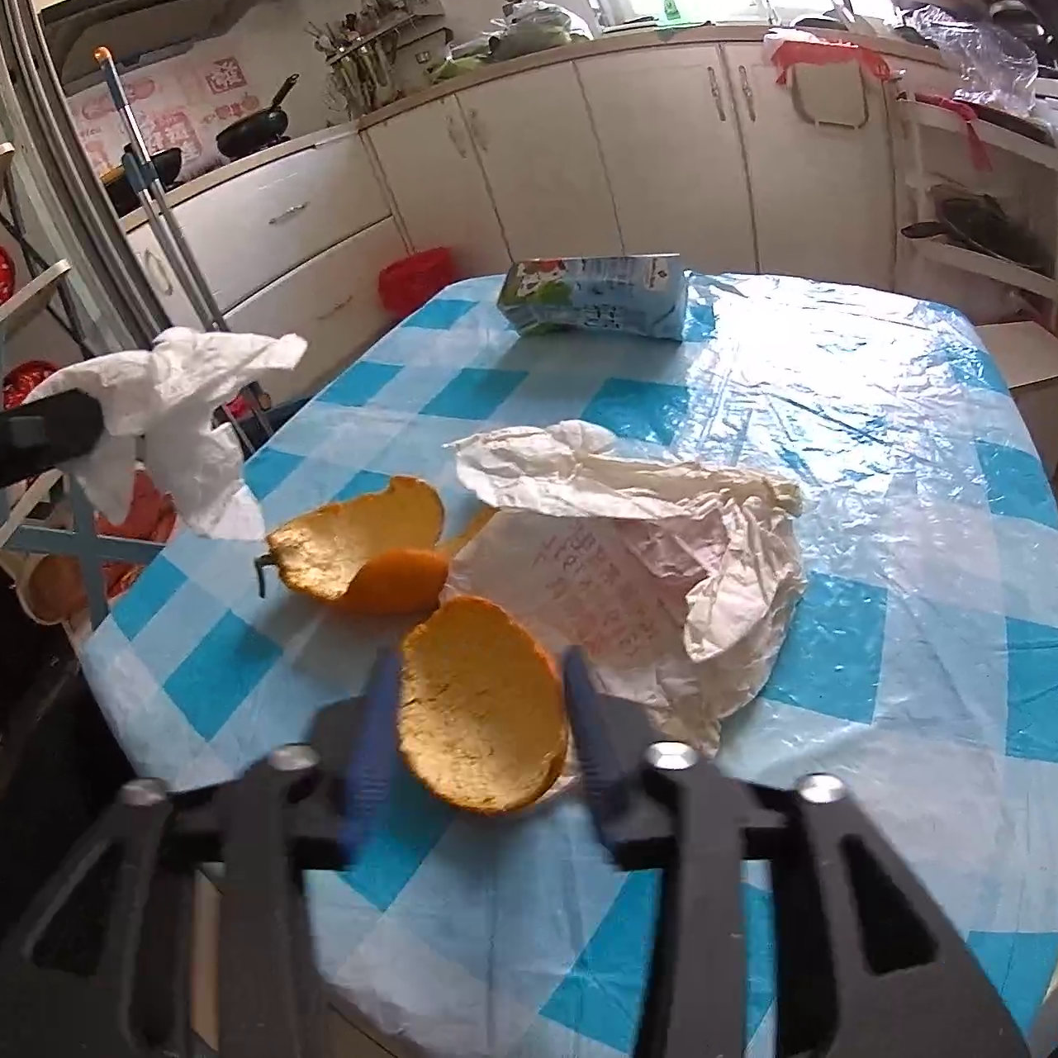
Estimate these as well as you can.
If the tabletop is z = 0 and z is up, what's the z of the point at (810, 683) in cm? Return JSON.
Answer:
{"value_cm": 0.0}
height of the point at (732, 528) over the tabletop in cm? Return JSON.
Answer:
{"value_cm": 2.3}
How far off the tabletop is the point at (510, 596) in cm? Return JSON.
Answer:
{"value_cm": 1.6}
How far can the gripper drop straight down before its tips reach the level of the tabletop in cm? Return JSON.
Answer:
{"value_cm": 3.8}
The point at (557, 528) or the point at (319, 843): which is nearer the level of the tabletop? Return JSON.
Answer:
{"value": "point at (557, 528)"}
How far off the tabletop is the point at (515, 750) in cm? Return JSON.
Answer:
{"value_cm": 2.2}
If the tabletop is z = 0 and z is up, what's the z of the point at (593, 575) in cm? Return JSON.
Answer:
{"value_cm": 1.8}
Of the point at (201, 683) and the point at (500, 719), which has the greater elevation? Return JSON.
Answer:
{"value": "point at (500, 719)"}
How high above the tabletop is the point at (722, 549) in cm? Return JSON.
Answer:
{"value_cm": 2.4}
